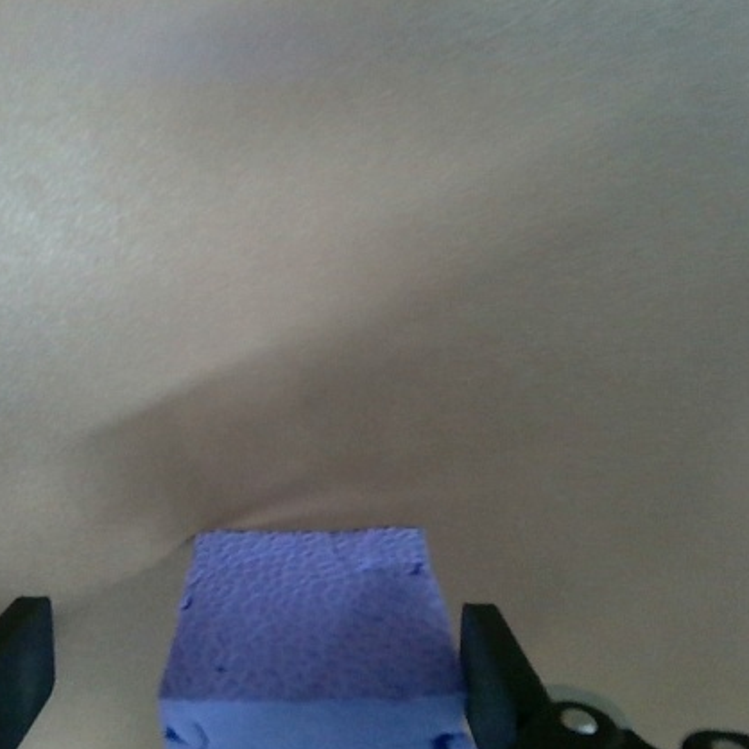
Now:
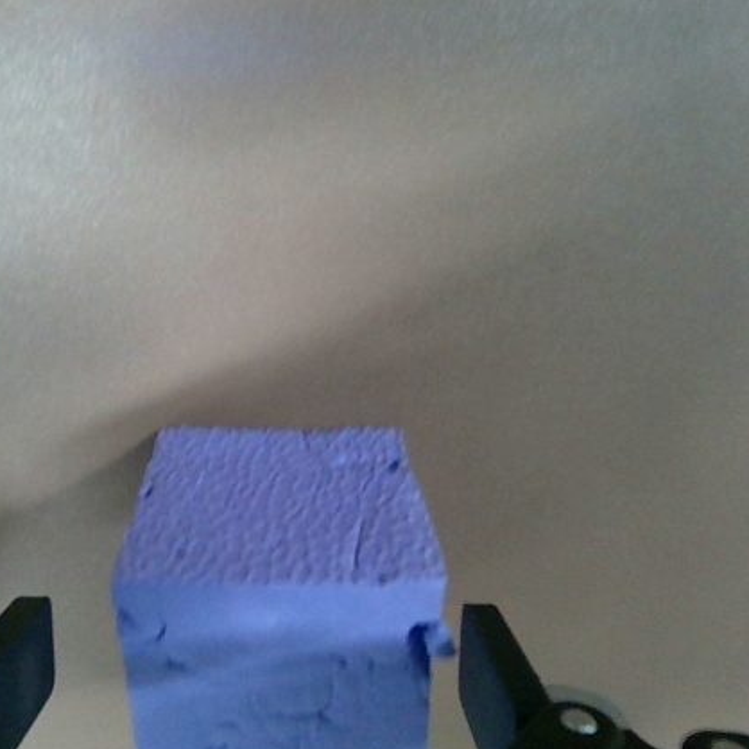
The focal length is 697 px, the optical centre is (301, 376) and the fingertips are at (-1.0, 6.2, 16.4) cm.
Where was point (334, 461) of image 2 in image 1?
[360, 565]
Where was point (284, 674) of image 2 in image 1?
out of view
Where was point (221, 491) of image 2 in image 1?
[256, 601]
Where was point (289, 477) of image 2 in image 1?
[319, 584]
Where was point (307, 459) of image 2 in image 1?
[335, 564]
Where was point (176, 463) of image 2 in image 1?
[213, 570]
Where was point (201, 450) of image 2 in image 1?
[236, 556]
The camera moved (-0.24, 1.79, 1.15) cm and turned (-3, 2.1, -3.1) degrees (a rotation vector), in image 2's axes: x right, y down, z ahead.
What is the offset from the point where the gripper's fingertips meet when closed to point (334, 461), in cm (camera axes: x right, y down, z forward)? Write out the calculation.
In image 1: (360, 565)
Lens distortion: small
Corrected for the turn = (360, 565) rotated by (3, -2.1, 3.1) degrees = (325, 528)
Parallax in y = 528 - 461 = 67 px
Pixels from centre = 528 - 376 = 152 px
Depth = (focal length · move down - pixels from centre · move ahead) / parallax = (697 · 1.79 - 152 · 1.15) / 67 = (1247.63 - 174.8) / 67 = 1072.83 / 67 = 16.0 cm
Right of the camera = (x - centre x) · depth / focal length = (334 - 301) · 16.0 / 697 = 0.8 cm
Down from the camera = (y - centre y) · depth / focal length = (461 - 376) · 16.0 / 697 = 2.0 cm
Offset = (right, down, depth) - fingertips = (0.8, 2.0, 16.0) - (-1.0, 6.2, 16.4) = (1.8, -4.2, -0.4) cm
Would the fingertips close on that exact spot? no
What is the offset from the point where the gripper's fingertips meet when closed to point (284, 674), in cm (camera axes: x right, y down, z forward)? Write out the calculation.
In image 1: out of view, so can't triangulate
Depth ≈ 12.9 cm
Right of the camera = (x - centre x) · depth / focal length = (284 - 301) · 12.9 / 697 = -0.3 cm
Down from the camera = (y - centre y) · depth / focal length = (674 - 376) · 12.9 / 697 = 5.5 cm
Offset = (right, down, depth) - fingertips = (-0.3, 5.5, 12.9) - (-1.0, 6.2, 16.4) = (0.7, -0.7, -3.5) cm
Would the fingertips close on that exact spot? maybe
